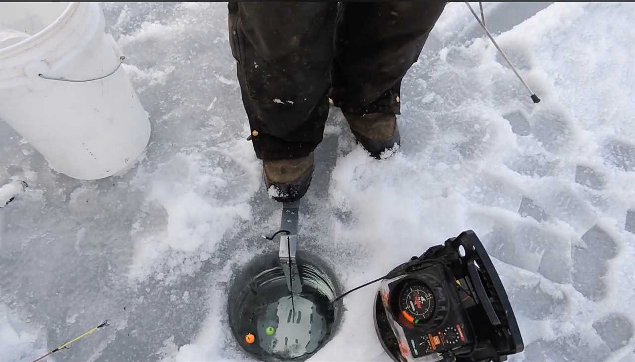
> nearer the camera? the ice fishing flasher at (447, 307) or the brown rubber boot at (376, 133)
The ice fishing flasher.
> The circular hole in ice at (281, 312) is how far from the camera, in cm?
123.9 cm.
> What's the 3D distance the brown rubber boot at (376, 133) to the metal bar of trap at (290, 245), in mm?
315 mm.
